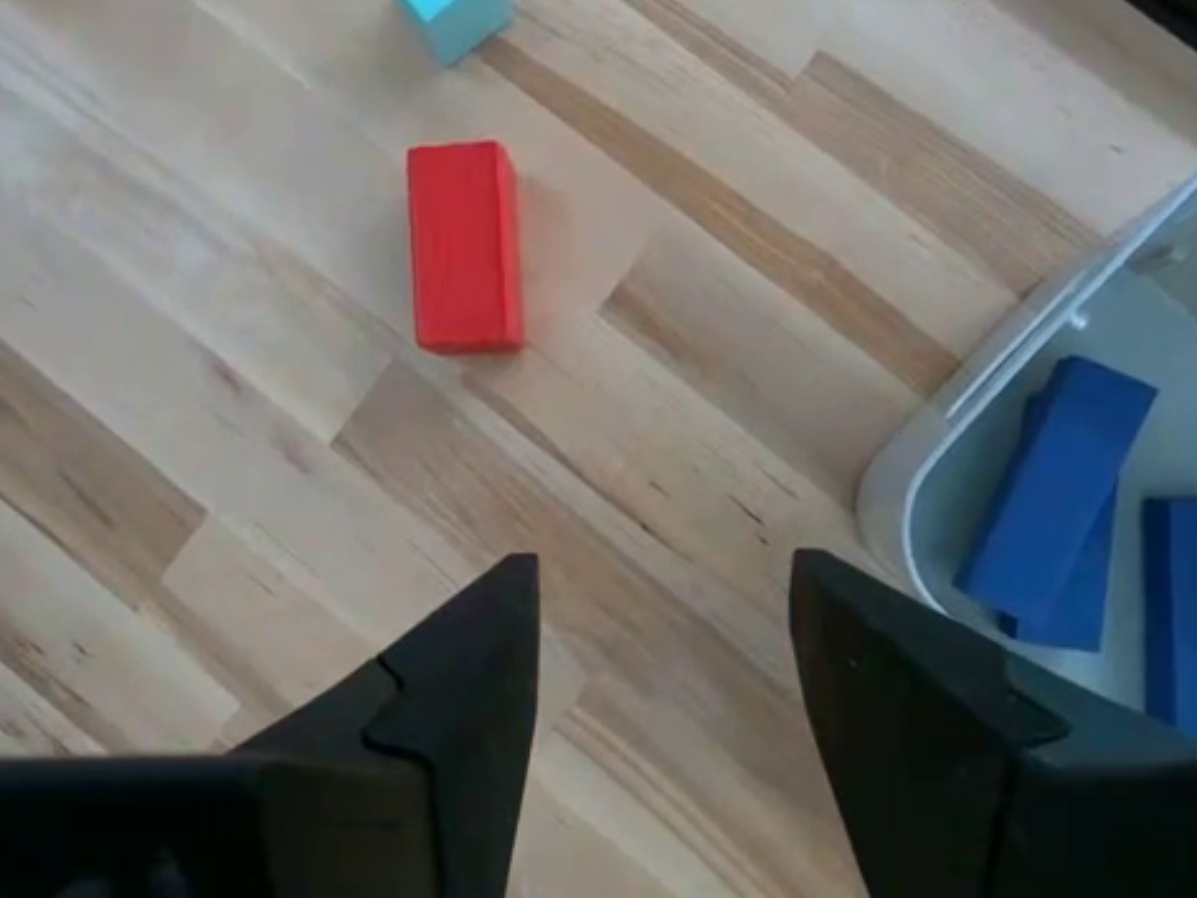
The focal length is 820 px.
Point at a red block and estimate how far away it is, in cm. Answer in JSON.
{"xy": [460, 176], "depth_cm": 24.8}
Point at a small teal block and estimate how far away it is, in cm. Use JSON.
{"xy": [455, 36], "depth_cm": 26.5}
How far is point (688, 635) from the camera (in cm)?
27.3
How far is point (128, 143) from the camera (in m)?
0.287
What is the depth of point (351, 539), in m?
0.280
